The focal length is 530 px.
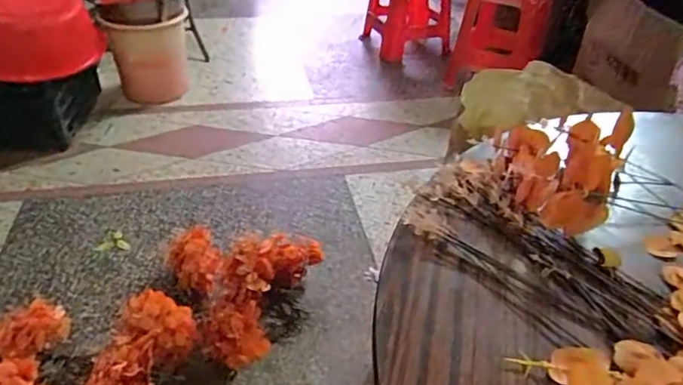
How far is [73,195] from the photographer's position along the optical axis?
1.66 m

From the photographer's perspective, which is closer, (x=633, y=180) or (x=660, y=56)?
(x=633, y=180)

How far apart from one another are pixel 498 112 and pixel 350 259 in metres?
0.62

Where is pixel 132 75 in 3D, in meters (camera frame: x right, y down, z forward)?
(-0.834, -0.464, 2.095)

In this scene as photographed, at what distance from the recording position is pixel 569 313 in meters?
0.42

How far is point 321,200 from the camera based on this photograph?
1.68m

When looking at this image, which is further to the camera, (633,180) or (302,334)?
(302,334)

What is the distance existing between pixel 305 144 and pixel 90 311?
963 mm

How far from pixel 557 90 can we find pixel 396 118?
1.18 metres

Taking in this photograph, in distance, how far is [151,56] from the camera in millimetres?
2044

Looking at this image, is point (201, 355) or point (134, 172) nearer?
point (201, 355)

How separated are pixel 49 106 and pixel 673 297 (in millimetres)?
1987

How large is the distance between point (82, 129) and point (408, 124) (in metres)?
1.29

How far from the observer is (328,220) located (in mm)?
1612

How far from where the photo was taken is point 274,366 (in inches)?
47.11

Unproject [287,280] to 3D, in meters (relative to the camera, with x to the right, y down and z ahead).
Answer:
(-0.133, 0.217, 1.299)

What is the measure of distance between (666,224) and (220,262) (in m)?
0.95

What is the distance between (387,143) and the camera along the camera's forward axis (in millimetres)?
1960

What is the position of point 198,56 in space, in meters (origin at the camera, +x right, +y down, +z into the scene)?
(-0.703, -0.666, 2.588)

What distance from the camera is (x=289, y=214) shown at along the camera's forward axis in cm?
163.1

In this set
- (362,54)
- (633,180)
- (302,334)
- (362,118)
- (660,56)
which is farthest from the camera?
(362,54)

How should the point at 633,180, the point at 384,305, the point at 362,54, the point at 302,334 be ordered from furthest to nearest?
the point at 362,54 → the point at 302,334 → the point at 633,180 → the point at 384,305

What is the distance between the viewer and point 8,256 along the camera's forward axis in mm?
1434
